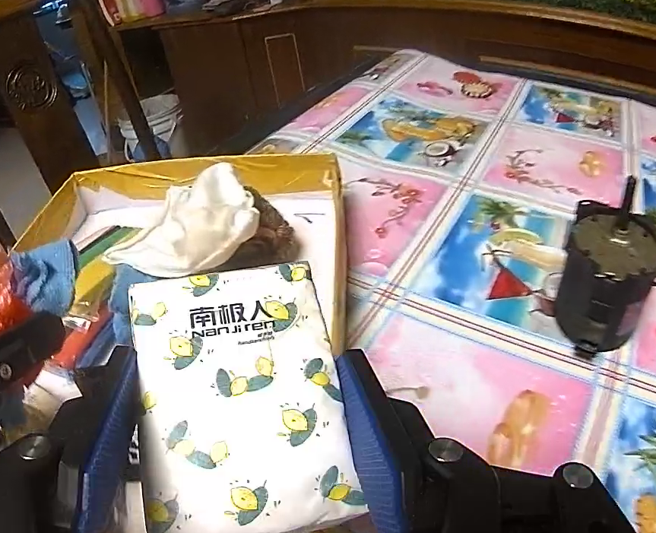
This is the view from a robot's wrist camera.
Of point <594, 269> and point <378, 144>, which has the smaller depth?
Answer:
point <594, 269>
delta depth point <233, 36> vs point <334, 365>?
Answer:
127.9 cm
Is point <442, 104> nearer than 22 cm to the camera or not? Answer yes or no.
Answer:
no
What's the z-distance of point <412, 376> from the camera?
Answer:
24.7 cm
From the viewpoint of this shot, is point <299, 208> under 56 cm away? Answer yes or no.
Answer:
yes
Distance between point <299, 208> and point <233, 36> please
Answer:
128.7 cm
